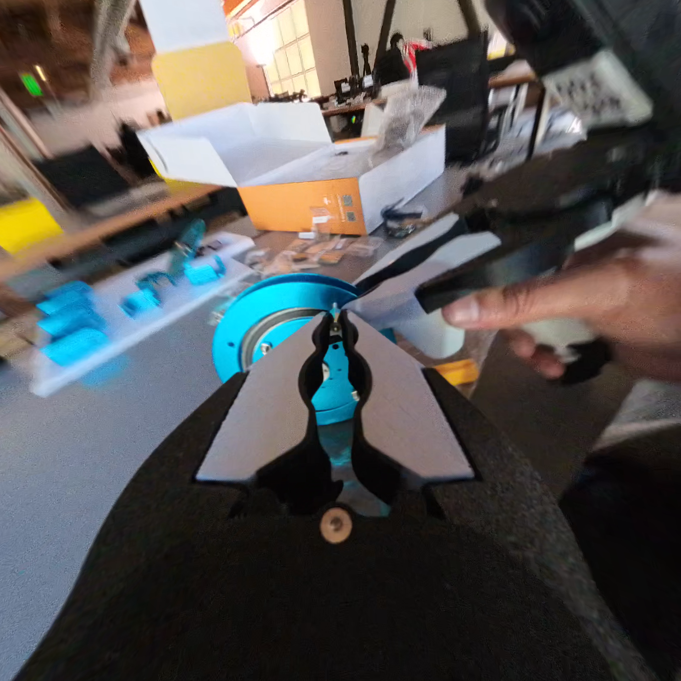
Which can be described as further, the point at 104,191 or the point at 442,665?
the point at 104,191

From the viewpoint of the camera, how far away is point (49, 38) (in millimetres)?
4949

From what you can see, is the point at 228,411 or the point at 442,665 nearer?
the point at 442,665

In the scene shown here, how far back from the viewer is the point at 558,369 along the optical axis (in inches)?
6.43

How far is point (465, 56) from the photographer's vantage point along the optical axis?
5.441 ft

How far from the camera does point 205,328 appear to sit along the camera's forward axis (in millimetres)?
370

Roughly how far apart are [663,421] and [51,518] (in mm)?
618

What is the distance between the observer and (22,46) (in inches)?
189.66

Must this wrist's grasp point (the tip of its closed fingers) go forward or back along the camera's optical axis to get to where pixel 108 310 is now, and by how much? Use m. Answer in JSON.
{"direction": "forward", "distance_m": 0.316}

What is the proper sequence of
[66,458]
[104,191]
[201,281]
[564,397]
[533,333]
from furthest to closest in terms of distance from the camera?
[104,191], [201,281], [66,458], [564,397], [533,333]

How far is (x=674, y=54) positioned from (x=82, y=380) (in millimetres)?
517

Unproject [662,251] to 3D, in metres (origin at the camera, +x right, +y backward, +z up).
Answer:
(0.131, -0.116, 0.036)

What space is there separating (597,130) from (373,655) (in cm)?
19.8

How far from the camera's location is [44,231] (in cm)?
111.8

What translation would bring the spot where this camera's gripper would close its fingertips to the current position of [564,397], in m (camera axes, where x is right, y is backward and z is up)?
(0.155, -0.045, -0.054)

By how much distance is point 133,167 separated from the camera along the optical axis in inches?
184.20

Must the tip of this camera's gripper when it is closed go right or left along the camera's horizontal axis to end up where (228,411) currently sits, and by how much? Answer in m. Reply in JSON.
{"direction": "left", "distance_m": 0.031}

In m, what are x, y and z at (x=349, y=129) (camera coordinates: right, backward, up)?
(0.116, -3.815, 2.820)

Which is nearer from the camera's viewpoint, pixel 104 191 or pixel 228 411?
pixel 228 411

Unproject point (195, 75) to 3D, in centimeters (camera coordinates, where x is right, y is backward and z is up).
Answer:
(-51.7, -102.1, 94.8)

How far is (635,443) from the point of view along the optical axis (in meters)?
0.294

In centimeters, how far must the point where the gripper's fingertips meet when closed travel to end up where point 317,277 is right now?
2.7

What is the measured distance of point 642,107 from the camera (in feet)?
0.342

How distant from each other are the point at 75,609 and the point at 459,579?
0.199 ft

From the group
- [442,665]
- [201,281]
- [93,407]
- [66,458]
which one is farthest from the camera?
[201,281]

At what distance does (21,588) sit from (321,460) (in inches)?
8.51

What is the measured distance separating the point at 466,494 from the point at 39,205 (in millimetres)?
1631
